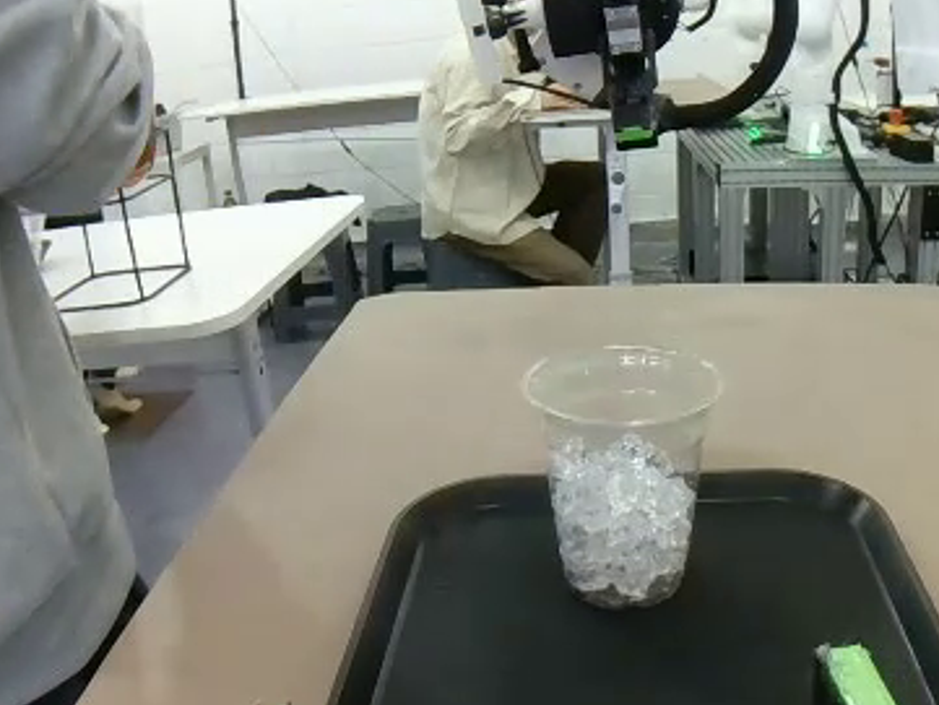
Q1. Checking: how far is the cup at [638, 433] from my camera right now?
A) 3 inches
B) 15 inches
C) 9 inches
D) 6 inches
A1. B

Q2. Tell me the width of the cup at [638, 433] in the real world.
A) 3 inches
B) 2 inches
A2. A

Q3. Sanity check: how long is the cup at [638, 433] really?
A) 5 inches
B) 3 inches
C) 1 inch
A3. A

